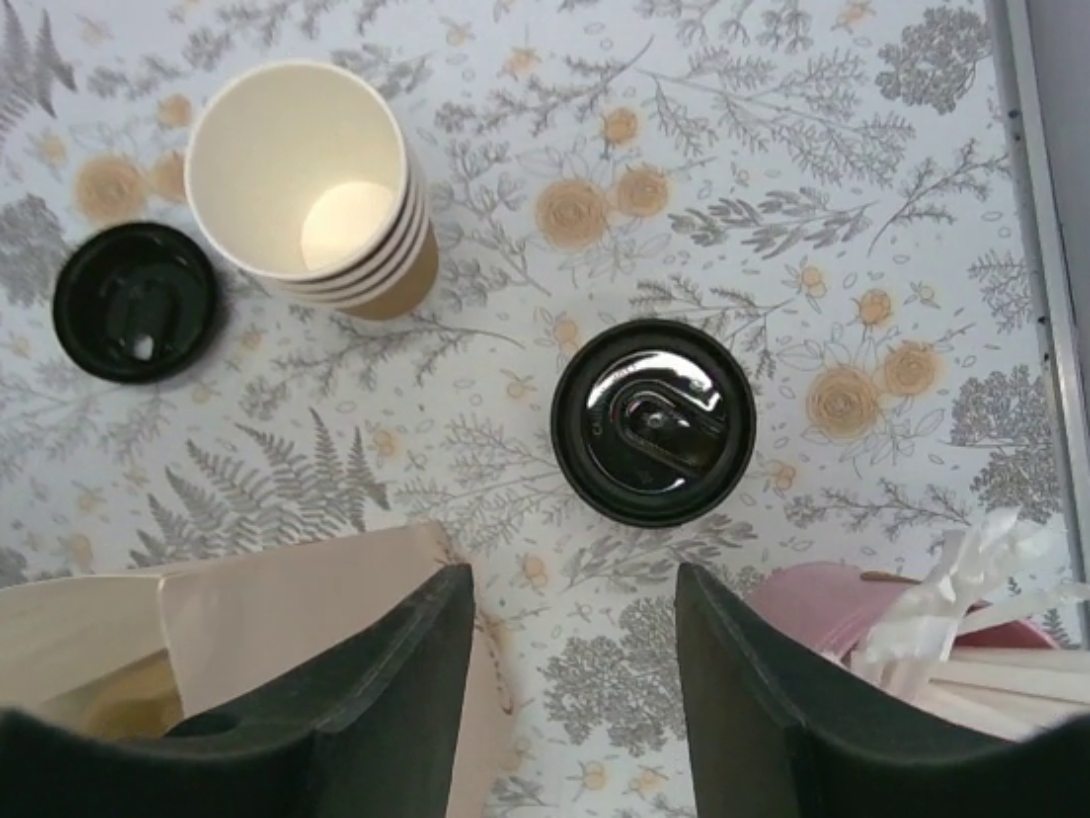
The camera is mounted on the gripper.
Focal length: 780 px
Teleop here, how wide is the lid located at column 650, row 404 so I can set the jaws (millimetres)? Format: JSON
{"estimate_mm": 86}

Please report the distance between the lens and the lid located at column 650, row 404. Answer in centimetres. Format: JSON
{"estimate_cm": 33}

